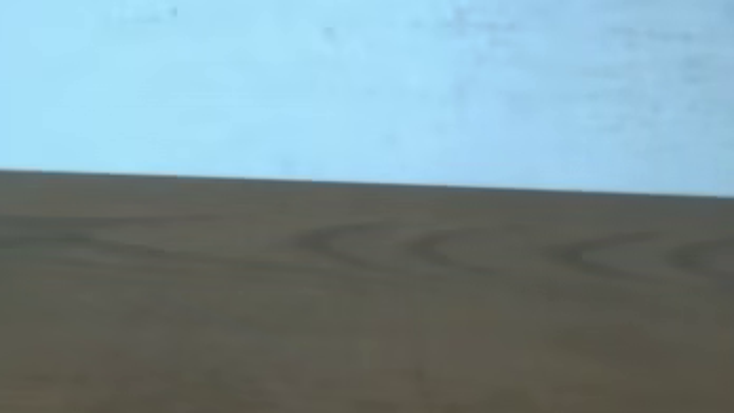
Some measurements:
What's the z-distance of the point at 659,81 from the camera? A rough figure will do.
about 0.58 m
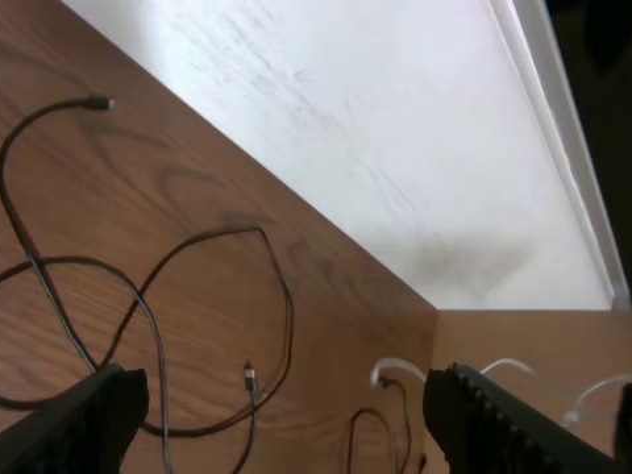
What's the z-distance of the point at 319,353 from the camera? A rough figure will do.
about 0.70 m
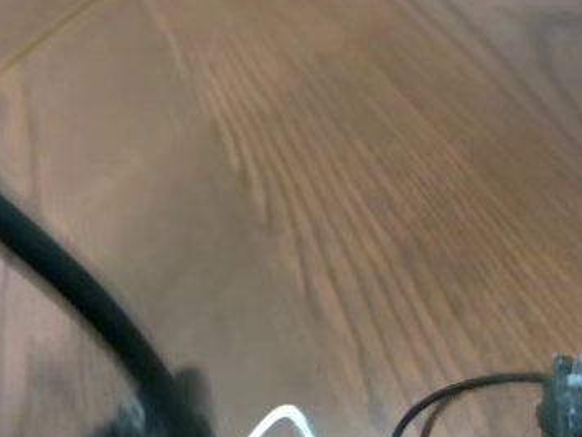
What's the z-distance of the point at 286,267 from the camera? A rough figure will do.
about 0.38 m
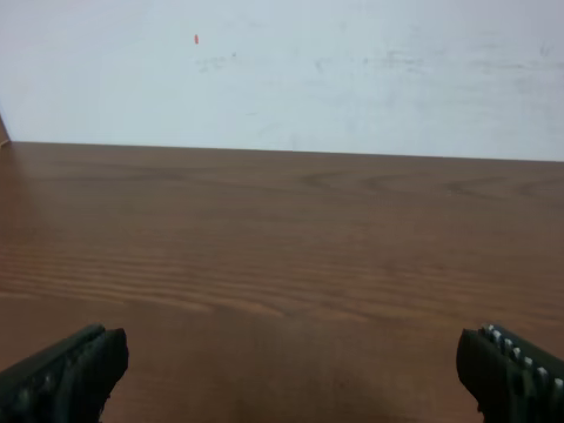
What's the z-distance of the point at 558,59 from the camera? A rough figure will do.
about 0.51 m
